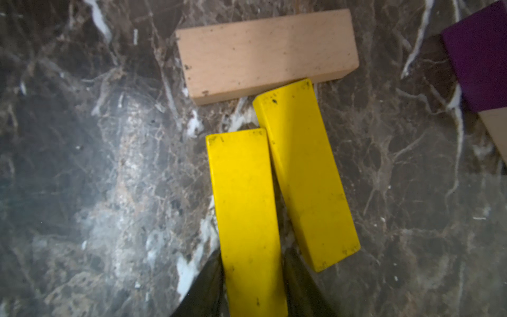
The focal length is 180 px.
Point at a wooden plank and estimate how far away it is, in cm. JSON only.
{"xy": [240, 58], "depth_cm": 8.3}
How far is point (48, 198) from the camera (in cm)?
8.4
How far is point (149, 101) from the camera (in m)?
0.090
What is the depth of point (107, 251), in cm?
8.9
